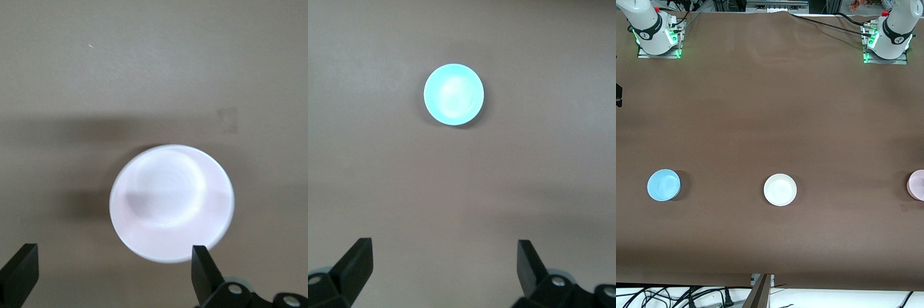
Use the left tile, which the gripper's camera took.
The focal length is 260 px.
Along the tool axis, the pink bowl at (171, 203) sits beyond the tool tip by 133 millimetres.
Relative to the end effector, the pink bowl at (171, 203) falls on the right.
